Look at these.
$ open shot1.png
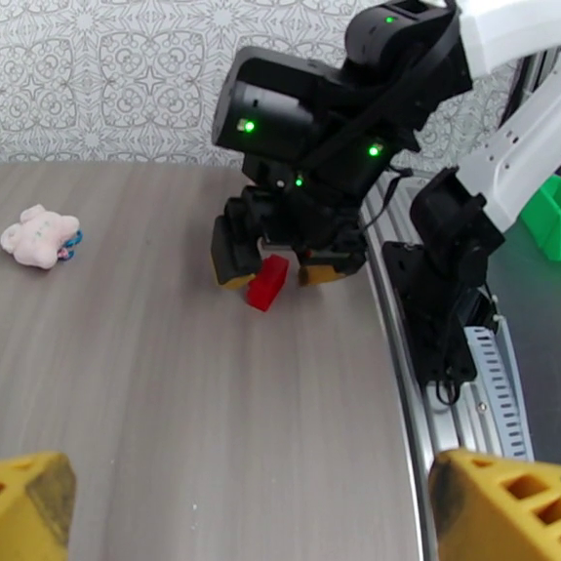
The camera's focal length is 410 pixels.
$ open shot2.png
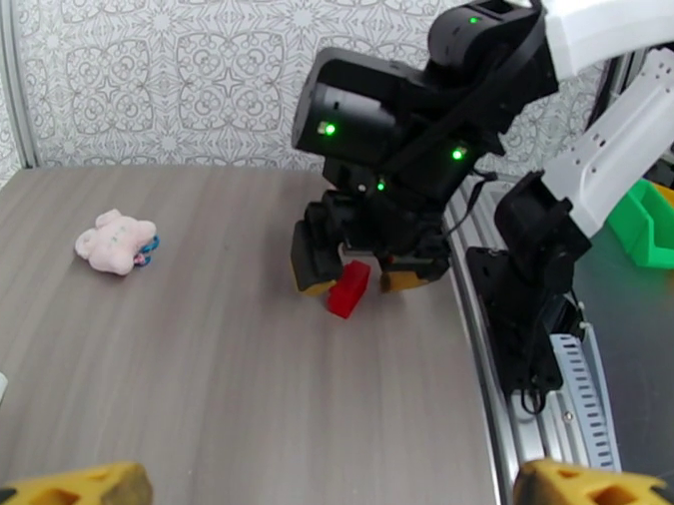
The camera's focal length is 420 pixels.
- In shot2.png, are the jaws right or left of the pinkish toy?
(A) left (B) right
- B
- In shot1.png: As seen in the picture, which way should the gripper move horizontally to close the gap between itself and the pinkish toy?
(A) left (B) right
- A
